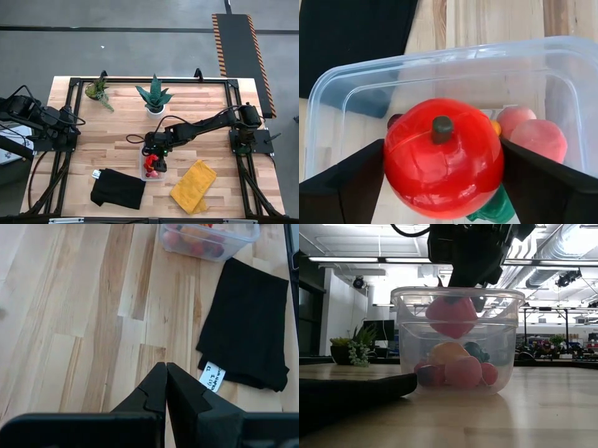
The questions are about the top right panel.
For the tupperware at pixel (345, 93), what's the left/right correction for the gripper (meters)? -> Left by 0.070 meters.
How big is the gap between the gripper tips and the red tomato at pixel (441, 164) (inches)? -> About 1.2 inches.
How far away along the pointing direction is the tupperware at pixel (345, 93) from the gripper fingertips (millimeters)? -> About 54 millimeters.
